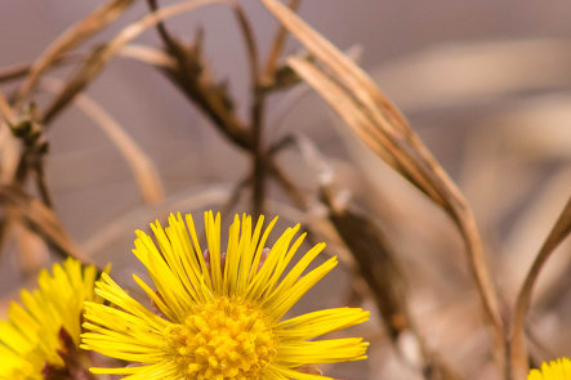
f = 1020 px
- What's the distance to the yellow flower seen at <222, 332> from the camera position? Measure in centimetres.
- 9.9 centimetres from the camera.
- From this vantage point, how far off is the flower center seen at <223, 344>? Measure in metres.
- That's 0.098 metres.
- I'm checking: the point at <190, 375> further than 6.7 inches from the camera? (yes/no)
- No
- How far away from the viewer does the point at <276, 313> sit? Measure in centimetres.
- It's about 10.1 centimetres away.
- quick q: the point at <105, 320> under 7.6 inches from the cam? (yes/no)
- Yes
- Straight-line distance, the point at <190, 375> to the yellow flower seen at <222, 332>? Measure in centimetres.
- roughly 0.5 centimetres
